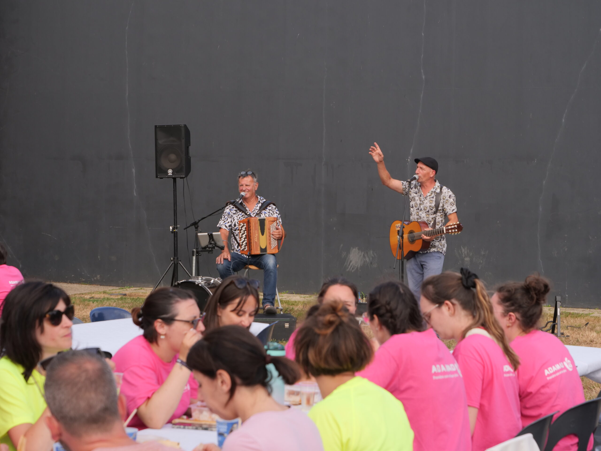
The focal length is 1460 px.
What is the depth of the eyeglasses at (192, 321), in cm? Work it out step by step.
Edge pixels: (169, 319), (205, 314)
Real size ≈ 13.1 cm
Size in pixels = √((205 − 169)² + (319 − 314)²) = 36 px
Distance = focal length × real size ÷ size in pixels = 1460 × 13.1 ÷ 36 = 531.3 cm
